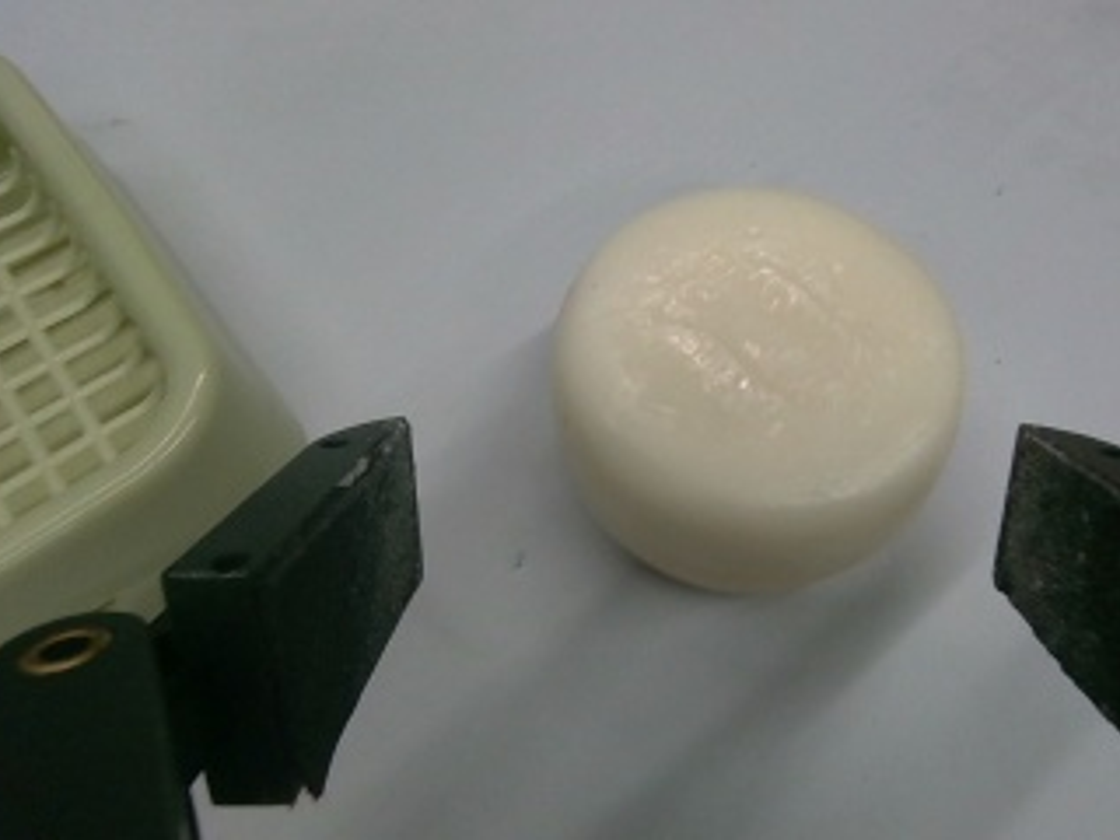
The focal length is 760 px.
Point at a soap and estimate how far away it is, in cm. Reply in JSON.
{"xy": [761, 383], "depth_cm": 11.2}
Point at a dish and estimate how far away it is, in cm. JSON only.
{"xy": [40, 397], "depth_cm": 13.2}
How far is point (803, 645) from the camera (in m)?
0.129
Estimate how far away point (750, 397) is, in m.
0.111
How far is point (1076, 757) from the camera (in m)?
0.121
